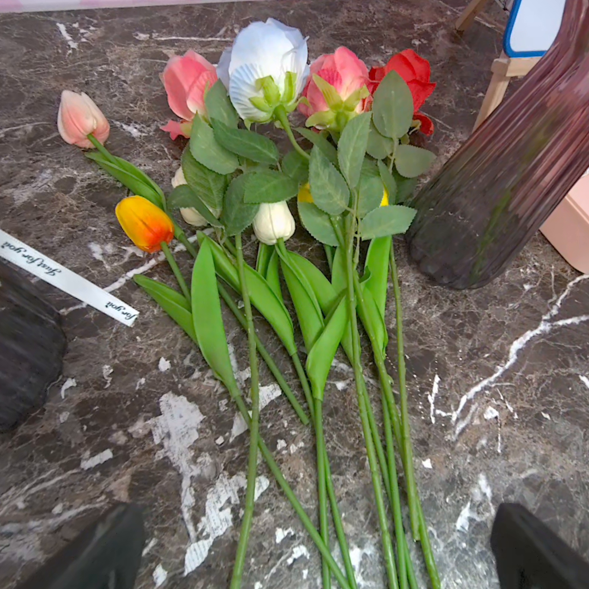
In the camera's view, should the gripper head right or left to get from the red rose seen at (408,64) to the orange tulip seen at (145,222)?
A: right B: left
B
Tap the red rose seen at (408,64) on its side nearest the peach tulip seen at (82,120). Does it scoot right or left as the camera sees it?
A: left B: right
B
With the least rotation, the arm should get the slim leaf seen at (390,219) off the edge of the image. Should the camera yaw right or left?
A: left B: right
A
Which edge should a side-to-side scan start from, left or right, if the slim leaf is meant to come ahead of the orange tulip seen at (145,222)?
A: left B: right
B
Suppose someone pokes the peach tulip seen at (82,120) so it slides right in the picture; does it go toward the centre or away from the centre of the frame?
A: toward the centre B: away from the centre
A
